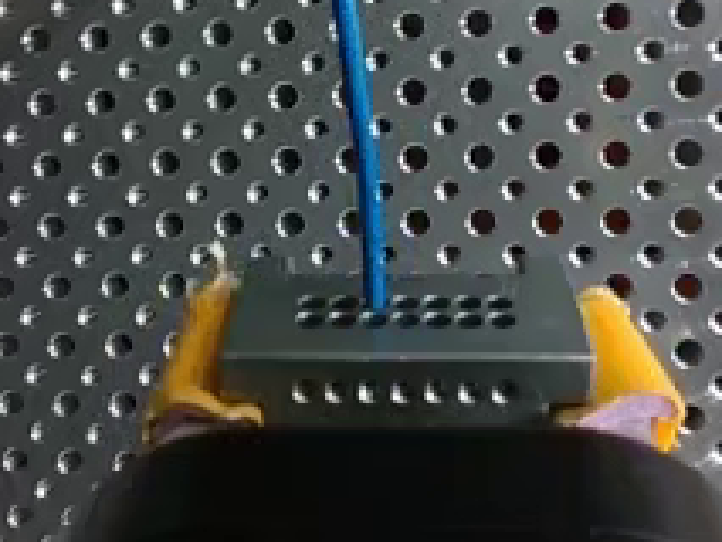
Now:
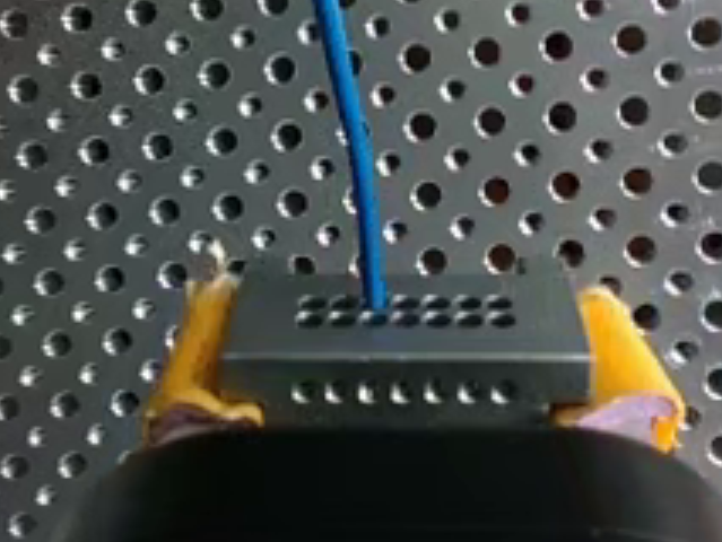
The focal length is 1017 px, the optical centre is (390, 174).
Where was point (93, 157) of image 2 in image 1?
[104, 170]
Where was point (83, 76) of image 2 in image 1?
[98, 93]
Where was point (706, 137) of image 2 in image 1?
[685, 183]
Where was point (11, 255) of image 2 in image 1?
[22, 258]
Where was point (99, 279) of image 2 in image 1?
[104, 285]
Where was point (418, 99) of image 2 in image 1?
[413, 131]
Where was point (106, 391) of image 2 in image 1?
[106, 392]
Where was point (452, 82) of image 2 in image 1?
[445, 117]
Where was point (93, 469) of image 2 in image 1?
[88, 466]
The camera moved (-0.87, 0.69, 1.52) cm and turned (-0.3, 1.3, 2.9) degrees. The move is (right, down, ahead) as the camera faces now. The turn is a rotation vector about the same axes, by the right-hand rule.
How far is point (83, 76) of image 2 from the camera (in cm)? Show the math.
In image 1: (98, 93)
Lens distortion: small
Without the rotation = (98, 93) rotated by (0.3, -1.3, -2.9) degrees = (69, 103)
Parallax in y = 103 - 76 = 27 px
Pixels from centre = 103 - 174 = -71 px
Depth = (focal length * move down - pixels from centre * move ahead) / parallax = (1017 * 0.69 - (-71) * 1.52) / 27 = (701.73 - (-107.92)) / 27 = 809.65 / 27 = 30.0 cm
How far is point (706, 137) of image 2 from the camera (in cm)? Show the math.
In image 1: (685, 183)
Lens distortion: small
Without the rotation = (685, 183) rotated by (0.3, -1.3, -2.9) degrees = (660, 163)
Parallax in x = 660 - 706 = -46 px
Pixels from centre = 660 - 390 = 270 px
Depth = (focal length * move right - pixels from centre * move ahead) / parallax = (1017 * (-0.87) - 270 * 1.52) / (-46) = (-884.79 - 410.4) / (-46) = -1295.19 / (-46) = 28.2 cm
